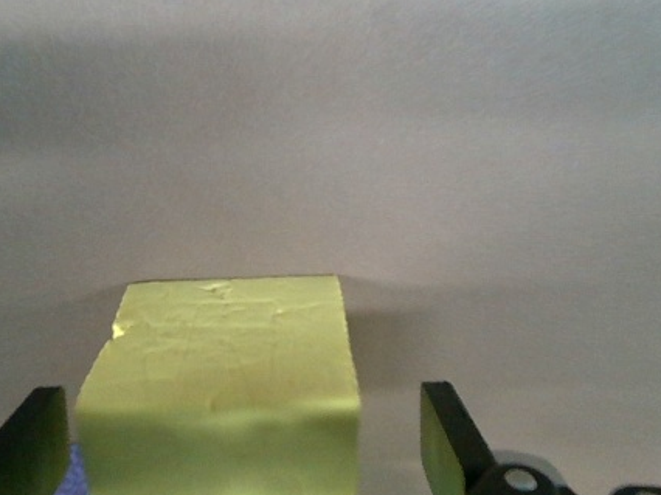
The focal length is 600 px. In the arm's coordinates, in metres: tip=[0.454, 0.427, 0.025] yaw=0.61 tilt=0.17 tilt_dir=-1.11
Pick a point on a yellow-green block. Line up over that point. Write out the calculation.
Yellow-green block: at (224, 411)
Going straight down, the gripper lands at: (246, 391)
Error right in the image ≈ -0.001 m
Error up in the image ≈ 0.023 m (as if seen from straight overhead; perspective puts the point's pixel below the landing spot)
Image right, in the arm's axes = (cos(yaw), sin(yaw)) = (cos(0.61), sin(0.61)) = (0.820, 0.573)
Image up, in the arm's axes = (-sin(yaw), cos(yaw)) = (-0.573, 0.820)
Move = error right * image right + error up * image up = -0.001 * (0.820, 0.573) + 0.023 * (-0.573, 0.820) = (-0.014, 0.018) m
Goal = tip + move = (0.454, 0.427) + (-0.014, 0.018) = (0.440, 0.445) m
Length of the move = sqrt((-0.014)^2 + 0.018^2) = 0.023 m
Lined up already (within 0.02 m)? 0.023 >= 0.02, so no
